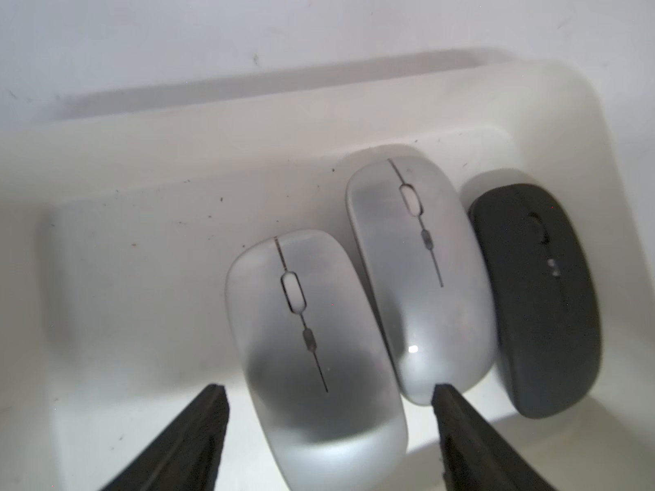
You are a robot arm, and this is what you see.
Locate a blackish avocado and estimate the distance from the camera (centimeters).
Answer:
I can't tell, because I don't see any blackish avocado.
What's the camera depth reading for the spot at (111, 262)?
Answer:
12.6 cm
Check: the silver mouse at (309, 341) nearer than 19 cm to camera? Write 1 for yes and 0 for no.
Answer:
1
